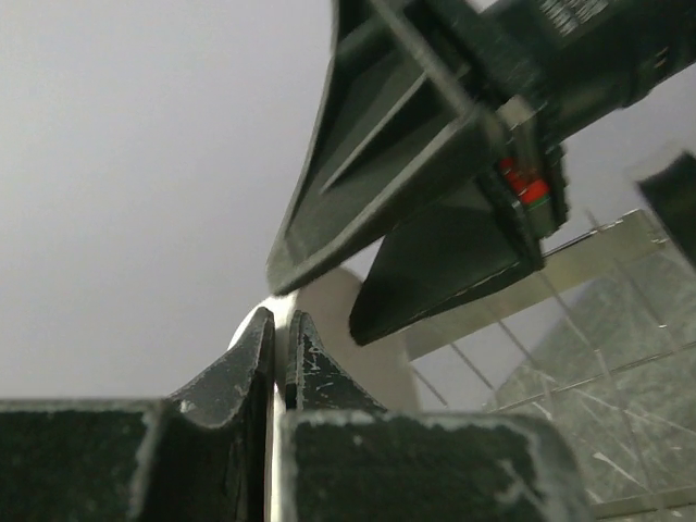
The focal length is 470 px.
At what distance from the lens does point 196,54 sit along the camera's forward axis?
1.532 feet

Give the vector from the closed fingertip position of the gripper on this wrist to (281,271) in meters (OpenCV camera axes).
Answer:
(-0.003, -0.015, 0.003)

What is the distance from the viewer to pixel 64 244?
46.8 centimetres

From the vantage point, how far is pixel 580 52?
0.509ft

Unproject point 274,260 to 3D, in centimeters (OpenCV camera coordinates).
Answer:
(-2.5, 0.0, 15.4)

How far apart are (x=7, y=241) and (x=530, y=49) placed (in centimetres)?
50.6

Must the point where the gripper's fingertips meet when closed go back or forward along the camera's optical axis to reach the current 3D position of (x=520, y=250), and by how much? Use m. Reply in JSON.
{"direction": "forward", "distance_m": 0.040}

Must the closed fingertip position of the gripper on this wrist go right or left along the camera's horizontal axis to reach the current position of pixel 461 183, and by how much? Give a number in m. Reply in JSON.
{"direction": "right", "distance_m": 0.052}

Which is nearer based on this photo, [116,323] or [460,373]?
[116,323]

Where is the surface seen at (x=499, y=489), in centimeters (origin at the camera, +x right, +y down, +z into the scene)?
(1.0, 1.5, 3.2)

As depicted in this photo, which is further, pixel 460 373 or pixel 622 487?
pixel 460 373

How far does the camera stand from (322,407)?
76 mm

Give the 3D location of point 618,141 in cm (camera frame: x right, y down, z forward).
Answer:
(35.8, -15.9, 65.5)

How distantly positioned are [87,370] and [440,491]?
1.884 ft

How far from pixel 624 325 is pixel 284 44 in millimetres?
531

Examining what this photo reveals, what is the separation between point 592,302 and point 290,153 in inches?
18.14

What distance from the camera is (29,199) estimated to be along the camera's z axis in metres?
0.449

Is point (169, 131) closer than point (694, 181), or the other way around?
point (694, 181)

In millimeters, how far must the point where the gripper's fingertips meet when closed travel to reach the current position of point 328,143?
61

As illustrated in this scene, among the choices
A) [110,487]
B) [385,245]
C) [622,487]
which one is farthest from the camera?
[622,487]

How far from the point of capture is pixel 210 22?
1.522 ft

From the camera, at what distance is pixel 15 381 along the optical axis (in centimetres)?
48.4

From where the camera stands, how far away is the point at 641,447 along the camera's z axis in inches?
20.32

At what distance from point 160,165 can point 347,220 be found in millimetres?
398

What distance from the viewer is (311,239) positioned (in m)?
0.150

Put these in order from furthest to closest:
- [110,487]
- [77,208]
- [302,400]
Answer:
[77,208], [302,400], [110,487]

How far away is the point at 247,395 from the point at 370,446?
0.052m
